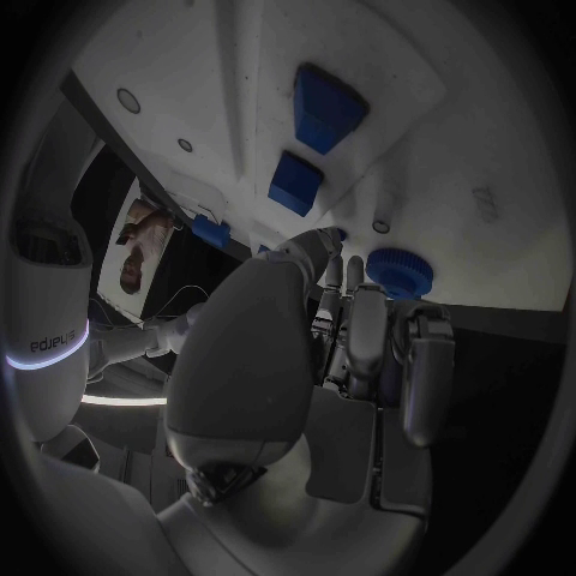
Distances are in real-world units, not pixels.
As the crow flies, the spot at pixel [237, 222] to the spot at pixel [305, 186] is 17.2 cm.
From the lens, the spot at pixel [235, 221] is about 21.1 cm away.
Between the spot at pixel [177, 239] and the spot at pixel [237, 222], the more distant from the lens is the spot at pixel [177, 239].
The camera sees the spot at pixel [305, 186] at a depth of 6.8 cm.
Given the spot at pixel [178, 233] and the spot at pixel [261, 142], the farther one from the lens is the spot at pixel [178, 233].
The photo places the spot at pixel [253, 118] at a depth of 6.1 cm.
Measured in 3D, the distance from the spot at pixel [177, 239] to the spot at pixel [261, 142] is 166.1 cm.
distance from the spot at pixel [178, 233] to the spot at pixel [253, 118] is roughly 169.7 cm
